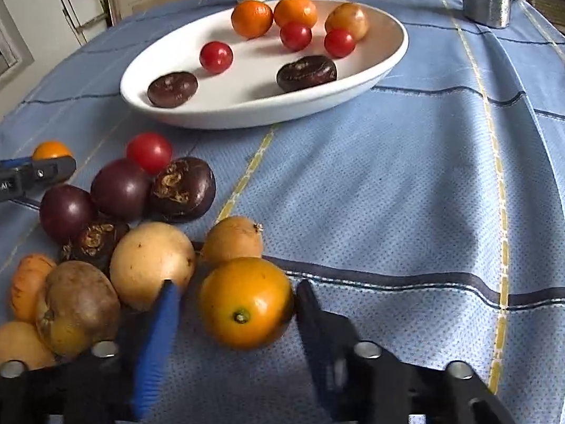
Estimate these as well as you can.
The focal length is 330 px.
Prompt: A helper must lay a rope straight from the camera to one object. Which requires the shortest rope, the tomato located at <216, 55> or the dark fruit located at <184, 188>?
Response: the dark fruit

Prompt: Which side of the frame should the arm head for if it wants to touch the dark fruit located at <184, 188>: left or right?
Response: left

Prompt: Suppose a cable pulls the dark fruit located at <184, 188> and the tomato located at <216, 55> toward the lens at the same speed. Does the dark fruit located at <184, 188> arrive first?
Response: yes

